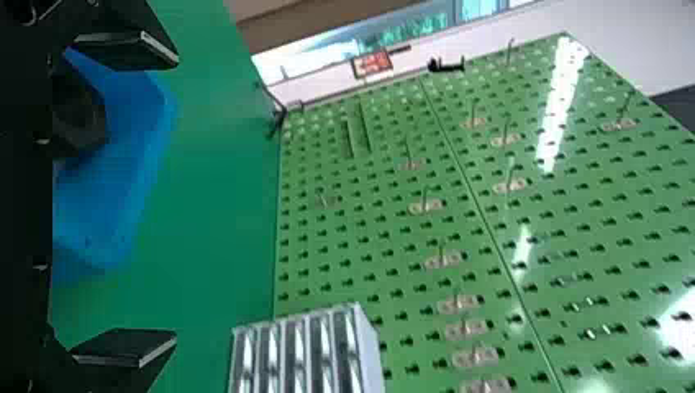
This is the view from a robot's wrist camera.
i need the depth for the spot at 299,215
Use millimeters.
941 millimeters

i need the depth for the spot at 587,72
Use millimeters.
999 millimeters

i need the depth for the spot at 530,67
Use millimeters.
1077 millimeters

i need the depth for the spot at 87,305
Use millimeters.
353 millimeters

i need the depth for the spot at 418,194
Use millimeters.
884 millimeters

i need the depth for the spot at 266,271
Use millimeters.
804 millimeters

